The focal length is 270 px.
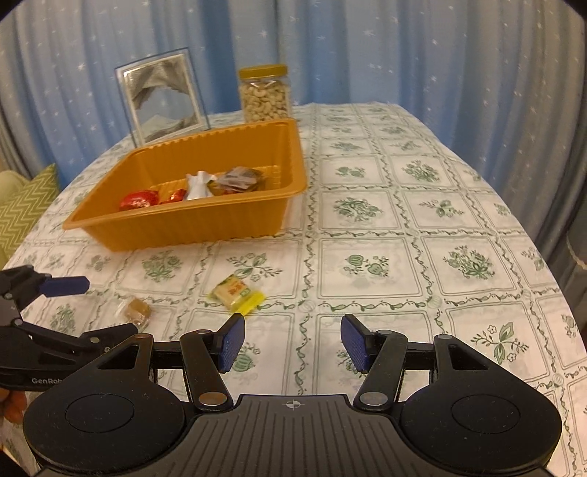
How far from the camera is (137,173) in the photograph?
1.201ft

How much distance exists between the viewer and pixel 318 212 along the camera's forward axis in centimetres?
29.4

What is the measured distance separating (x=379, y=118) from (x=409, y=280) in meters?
0.456

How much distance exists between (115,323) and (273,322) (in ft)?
0.481

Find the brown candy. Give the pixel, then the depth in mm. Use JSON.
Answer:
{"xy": [138, 310], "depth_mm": 204}

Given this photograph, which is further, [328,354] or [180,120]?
[180,120]

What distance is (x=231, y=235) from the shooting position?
0.875 feet

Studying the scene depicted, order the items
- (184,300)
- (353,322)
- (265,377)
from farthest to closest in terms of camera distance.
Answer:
(184,300), (265,377), (353,322)

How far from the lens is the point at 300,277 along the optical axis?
0.749 feet

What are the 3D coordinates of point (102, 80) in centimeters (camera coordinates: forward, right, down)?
(64.1, -66.4, -60.3)

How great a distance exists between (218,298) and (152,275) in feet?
0.287

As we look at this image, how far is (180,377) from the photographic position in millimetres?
166

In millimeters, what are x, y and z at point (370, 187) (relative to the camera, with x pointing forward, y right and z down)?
(320, 96, -81)

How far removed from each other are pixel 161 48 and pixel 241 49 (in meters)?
0.278

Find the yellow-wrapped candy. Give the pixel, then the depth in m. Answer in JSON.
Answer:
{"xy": [237, 294], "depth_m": 0.208}

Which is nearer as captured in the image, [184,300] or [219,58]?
[184,300]

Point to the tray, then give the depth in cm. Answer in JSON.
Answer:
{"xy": [183, 224], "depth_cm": 24.4}

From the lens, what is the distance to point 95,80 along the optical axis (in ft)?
2.073

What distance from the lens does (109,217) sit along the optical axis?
0.717 ft

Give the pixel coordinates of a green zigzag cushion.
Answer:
[22, 206]

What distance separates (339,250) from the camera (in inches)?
9.77
